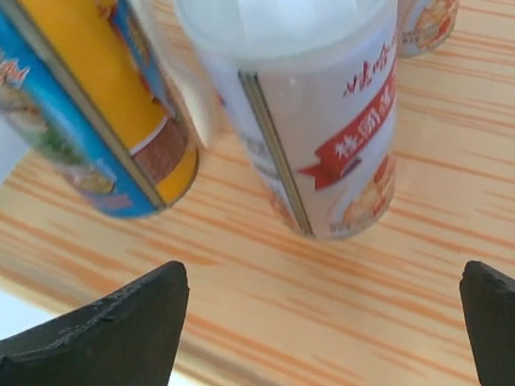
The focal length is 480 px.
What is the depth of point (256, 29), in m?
0.126
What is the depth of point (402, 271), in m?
0.213
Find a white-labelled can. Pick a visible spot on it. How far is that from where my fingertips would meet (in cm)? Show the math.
Where the fingertips would meet: at (322, 271), depth ≈ 14.9 cm
White-labelled can: at (313, 111), depth ≈ 14.2 cm
Ahead = object depth - fingertip depth = 14.2 - 14.9 = -0.7 cm
Right of the fingertips ≈ -0.3 cm
Down from the fingertips ≈ -4.9 cm
Total distance = √(ahead² + right² + down²) = √((-0.7)² + (-0.3)² + (-4.9)²) = 5.0 cm
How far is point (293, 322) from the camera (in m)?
0.206
